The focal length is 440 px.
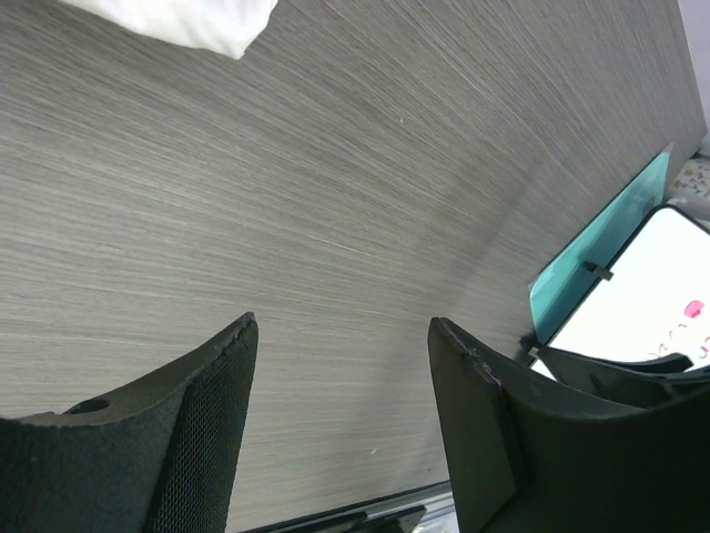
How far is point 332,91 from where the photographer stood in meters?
0.28

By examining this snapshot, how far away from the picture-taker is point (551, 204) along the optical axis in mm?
503

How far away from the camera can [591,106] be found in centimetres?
45.4

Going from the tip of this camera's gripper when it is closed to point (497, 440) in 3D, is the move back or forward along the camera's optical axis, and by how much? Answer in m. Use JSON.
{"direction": "back", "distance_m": 0.065}

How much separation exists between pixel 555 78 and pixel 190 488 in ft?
1.44

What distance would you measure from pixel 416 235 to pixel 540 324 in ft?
1.18

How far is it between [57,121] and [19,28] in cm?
3.8

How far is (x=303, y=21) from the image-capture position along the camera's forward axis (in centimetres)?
24.5

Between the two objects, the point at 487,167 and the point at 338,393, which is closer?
the point at 487,167

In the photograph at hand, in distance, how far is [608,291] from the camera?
61.0cm

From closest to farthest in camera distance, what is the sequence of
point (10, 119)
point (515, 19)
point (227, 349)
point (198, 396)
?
point (198, 396), point (227, 349), point (10, 119), point (515, 19)

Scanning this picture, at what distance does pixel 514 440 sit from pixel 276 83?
0.775ft

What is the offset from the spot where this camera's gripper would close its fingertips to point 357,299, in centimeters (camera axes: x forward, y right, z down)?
(23.7, 0.5, 0.9)

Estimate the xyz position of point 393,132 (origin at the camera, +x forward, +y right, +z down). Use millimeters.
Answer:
(319, 27, -100)

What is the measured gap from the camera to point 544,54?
0.37 metres

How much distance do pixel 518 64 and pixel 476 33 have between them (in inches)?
2.44

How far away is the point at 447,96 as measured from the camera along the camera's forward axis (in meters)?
0.33

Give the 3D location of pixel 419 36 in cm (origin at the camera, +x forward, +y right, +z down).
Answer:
(29.3, 4.3, -15.8)

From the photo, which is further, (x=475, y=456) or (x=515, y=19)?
(x=515, y=19)

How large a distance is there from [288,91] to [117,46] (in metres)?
0.09

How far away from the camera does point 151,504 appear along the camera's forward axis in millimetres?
69

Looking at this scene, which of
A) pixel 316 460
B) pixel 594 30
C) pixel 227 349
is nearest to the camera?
pixel 227 349

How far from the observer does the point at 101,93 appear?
0.21m

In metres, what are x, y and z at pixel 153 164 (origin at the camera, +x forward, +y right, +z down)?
(0.236, -0.110, -0.057)

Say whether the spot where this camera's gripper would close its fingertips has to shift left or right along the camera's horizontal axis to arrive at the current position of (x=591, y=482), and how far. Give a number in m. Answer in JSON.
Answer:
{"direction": "right", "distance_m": 0.034}

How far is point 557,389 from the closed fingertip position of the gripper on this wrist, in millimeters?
77
